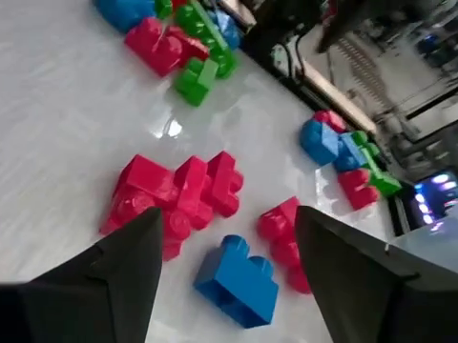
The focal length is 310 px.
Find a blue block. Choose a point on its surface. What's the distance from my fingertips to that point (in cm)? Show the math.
Where the fingertips would meet: at (229, 226), depth ≈ 10.9 cm
Blue block: at (239, 276), depth ≈ 25.6 cm
Ahead = object depth - fingertip depth = 25.6 - 10.9 = 14.7 cm
Right of the fingertips ≈ 2.3 cm
Down from the fingertips ≈ 6.7 cm
Straight-line distance = √(ahead² + right² + down²) = √(14.7² + 2.3² + 6.7²) = 16.3 cm
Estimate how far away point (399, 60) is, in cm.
420.7
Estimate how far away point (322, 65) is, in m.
3.22
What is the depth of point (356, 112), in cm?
70.5
